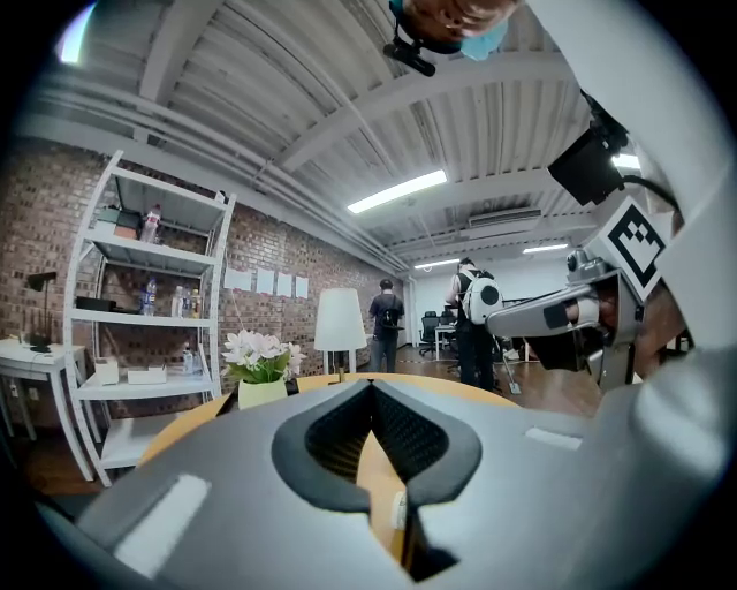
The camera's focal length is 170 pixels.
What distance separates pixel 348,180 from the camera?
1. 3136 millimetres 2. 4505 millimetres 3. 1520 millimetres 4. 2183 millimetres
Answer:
4
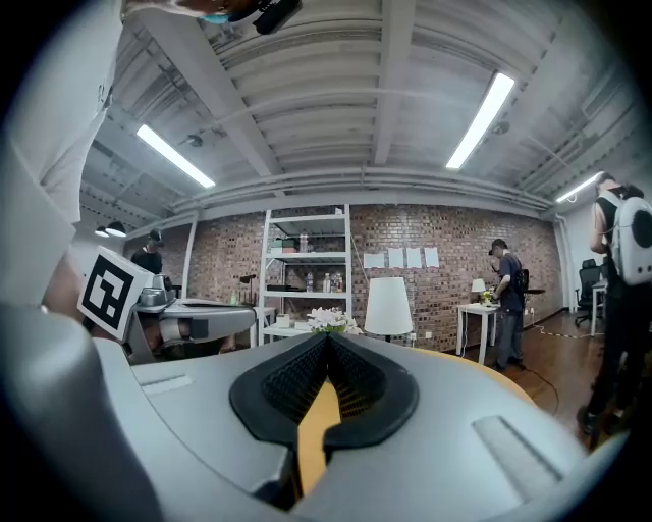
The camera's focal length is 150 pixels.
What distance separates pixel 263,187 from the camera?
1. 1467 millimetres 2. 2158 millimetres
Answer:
2
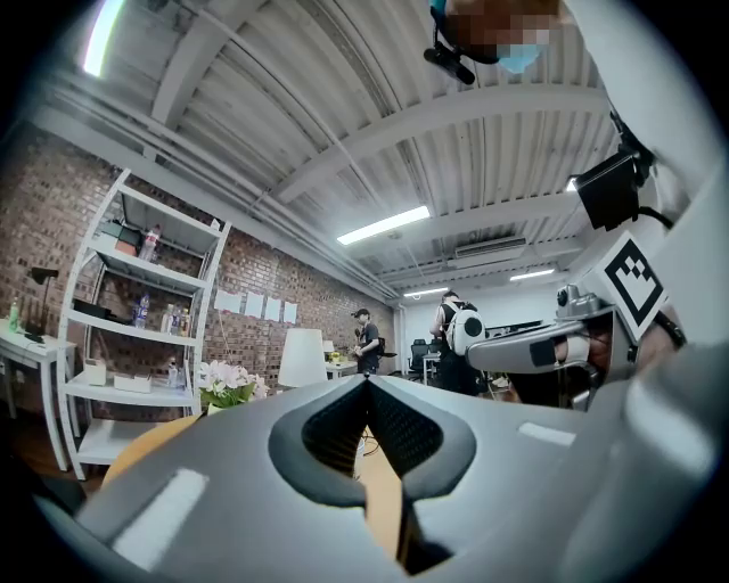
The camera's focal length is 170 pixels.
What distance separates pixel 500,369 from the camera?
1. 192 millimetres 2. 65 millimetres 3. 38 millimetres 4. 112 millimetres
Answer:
4
